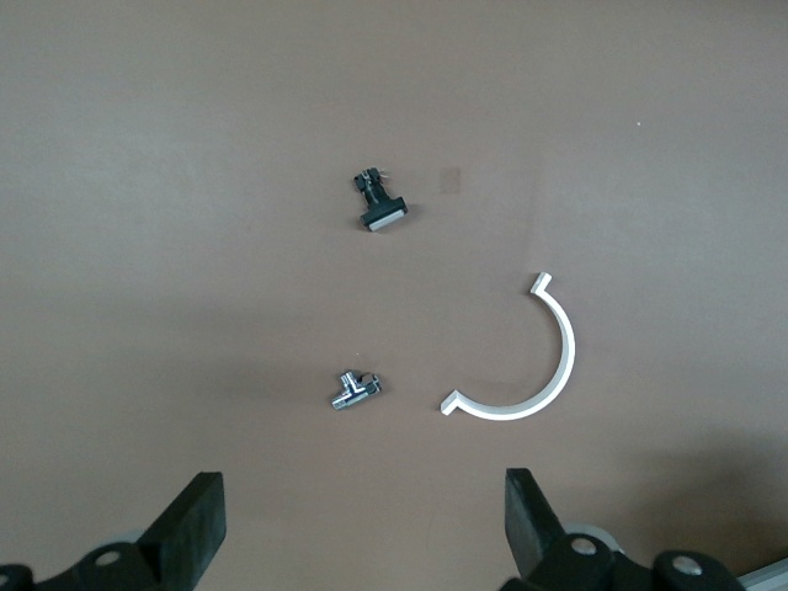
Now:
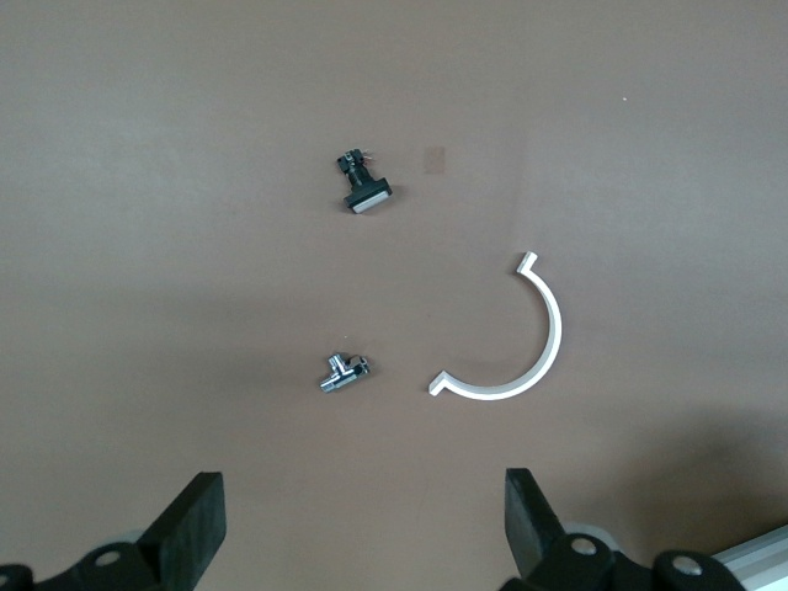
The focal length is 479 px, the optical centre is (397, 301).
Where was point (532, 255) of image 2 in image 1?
[546, 276]
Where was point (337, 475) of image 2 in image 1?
[347, 494]
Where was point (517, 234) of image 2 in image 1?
[532, 255]
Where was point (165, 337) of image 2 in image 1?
[176, 352]
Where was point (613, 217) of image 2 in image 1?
[627, 239]
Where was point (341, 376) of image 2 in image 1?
[353, 393]
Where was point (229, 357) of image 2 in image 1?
[240, 373]
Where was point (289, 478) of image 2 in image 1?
[298, 496]
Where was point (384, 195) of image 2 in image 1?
[400, 213]
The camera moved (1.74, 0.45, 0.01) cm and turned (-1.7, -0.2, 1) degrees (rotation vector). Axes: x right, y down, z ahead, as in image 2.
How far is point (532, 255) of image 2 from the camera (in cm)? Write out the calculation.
In image 1: (546, 276)
Lens distortion: small
Without the rotation = (546, 276) rotated by (1.7, 0.2, -1) degrees = (548, 259)
Shift in x = 548 − 532 = 16 px
Pixels from centre = 548 − 397 = 151 px
Depth = (focal length × move right − pixels from centre × move ahead) / shift = (479 × 1.74 − 151 × 0.01) / 16 = (833.46 − 1.51) / 16 = 831.95 / 16 = 52.0 cm
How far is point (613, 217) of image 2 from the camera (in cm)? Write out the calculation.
In image 1: (627, 239)
Lens distortion: small
Without the rotation = (627, 239) rotated by (1.7, 0.2, -1) degrees = (629, 220)
Shift in x = 629 − 613 = 16 px
Pixels from centre = 629 − 397 = 232 px
Depth = (focal length × move right − pixels from centre × move ahead) / shift = (479 × 1.74 − 232 × 0.01) / 16 = (833.46 − 2.32) / 16 = 831.14 / 16 = 51.9 cm
